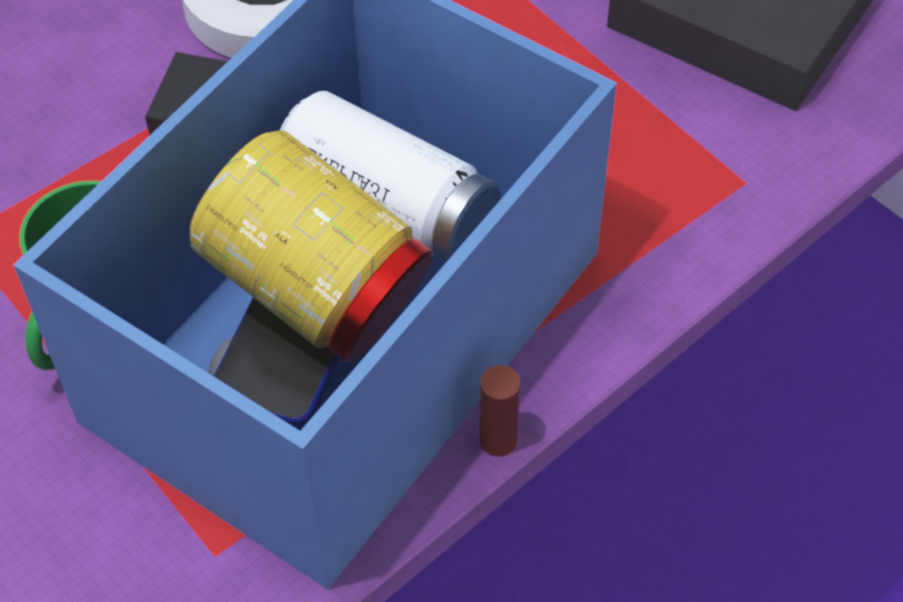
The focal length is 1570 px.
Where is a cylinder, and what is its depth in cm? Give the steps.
Location: (499, 410)
Edge pixels: (479, 410), (517, 411)
Apparent size = √((517 − 479)² + (411 − 410)²) = 38 px
Physical size ≈ 2.2 cm
Distance from the camera = focal length × physical size ÷ apparent size = 1570 × 2.2 ÷ 38 = 90.9 cm
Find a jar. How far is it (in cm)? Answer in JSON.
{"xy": [397, 170], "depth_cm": 93.6}
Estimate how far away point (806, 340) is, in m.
2.10
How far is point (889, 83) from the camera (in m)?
1.15
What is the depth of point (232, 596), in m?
0.93
